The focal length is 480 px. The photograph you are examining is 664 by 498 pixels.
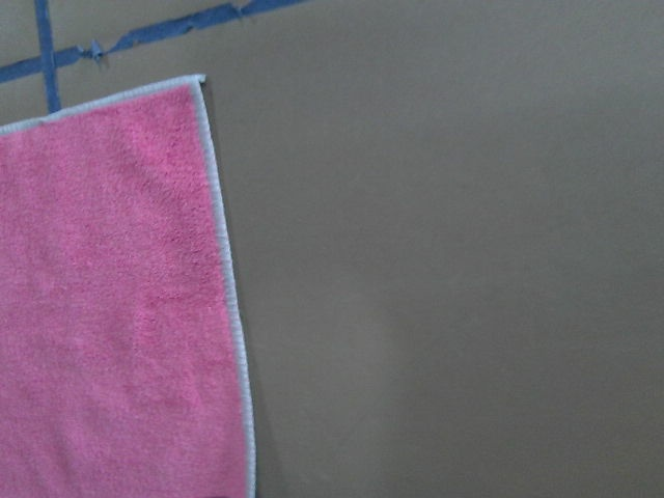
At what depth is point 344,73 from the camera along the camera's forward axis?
250 millimetres

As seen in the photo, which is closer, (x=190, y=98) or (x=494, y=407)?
(x=494, y=407)

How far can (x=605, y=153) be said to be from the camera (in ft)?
0.723

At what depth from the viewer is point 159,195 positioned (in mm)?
277

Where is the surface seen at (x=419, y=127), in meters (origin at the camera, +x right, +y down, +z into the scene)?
(0.043, -0.061, 0.241)

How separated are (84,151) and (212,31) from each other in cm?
10.7

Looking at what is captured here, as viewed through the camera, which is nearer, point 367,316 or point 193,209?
point 367,316

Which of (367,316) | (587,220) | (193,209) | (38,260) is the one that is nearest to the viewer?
(587,220)

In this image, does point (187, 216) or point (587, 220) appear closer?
point (587, 220)

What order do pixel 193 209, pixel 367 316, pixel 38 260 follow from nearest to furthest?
pixel 367 316 < pixel 193 209 < pixel 38 260

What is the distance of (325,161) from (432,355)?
0.115 meters

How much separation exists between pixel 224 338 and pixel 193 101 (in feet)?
0.445

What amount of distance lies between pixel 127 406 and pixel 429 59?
0.259 meters

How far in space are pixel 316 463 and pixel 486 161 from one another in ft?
0.596

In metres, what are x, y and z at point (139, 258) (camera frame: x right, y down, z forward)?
(-0.114, 0.007, 0.282)

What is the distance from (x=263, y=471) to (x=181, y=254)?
131 mm

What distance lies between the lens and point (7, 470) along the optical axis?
31.4 cm

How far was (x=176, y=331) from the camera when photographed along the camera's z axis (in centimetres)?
27.7

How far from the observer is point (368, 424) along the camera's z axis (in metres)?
0.253

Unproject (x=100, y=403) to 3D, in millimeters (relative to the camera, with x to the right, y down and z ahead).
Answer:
(-142, 95, 291)

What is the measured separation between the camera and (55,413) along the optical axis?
0.301m

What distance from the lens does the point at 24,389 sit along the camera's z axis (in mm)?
308

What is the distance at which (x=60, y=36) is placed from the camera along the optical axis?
11.61 inches
